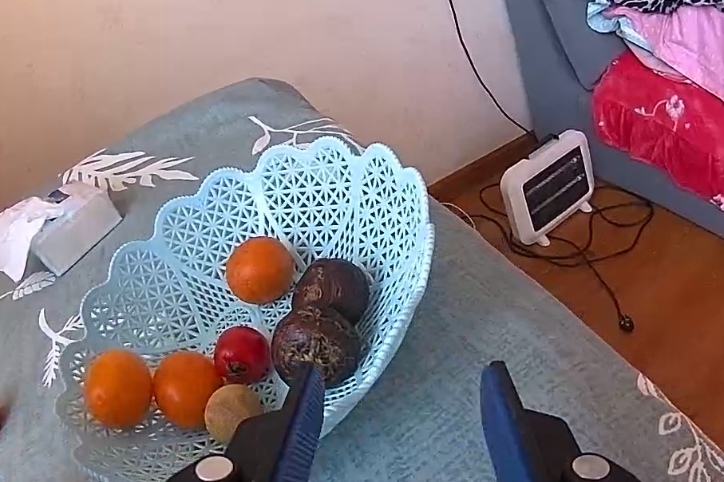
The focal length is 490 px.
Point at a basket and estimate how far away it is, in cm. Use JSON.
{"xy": [325, 200], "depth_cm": 28.5}
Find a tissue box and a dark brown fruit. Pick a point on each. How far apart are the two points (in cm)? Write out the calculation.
Tissue box: pixel (90, 218), depth ≈ 40.7 cm
Dark brown fruit: pixel (316, 337), depth ≈ 20.2 cm
Offset across the image ≈ 27.1 cm
Depth offset = 40.7 - 20.2 = 20.5 cm
Straight-line distance = √(offset across the image² + depth offset²) = √(27.1² + 20.5²) = 34.0 cm
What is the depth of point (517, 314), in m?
0.214
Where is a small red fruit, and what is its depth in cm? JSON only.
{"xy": [241, 355], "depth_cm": 22.1}
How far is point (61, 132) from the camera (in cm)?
96.1
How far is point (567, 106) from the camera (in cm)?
140.3
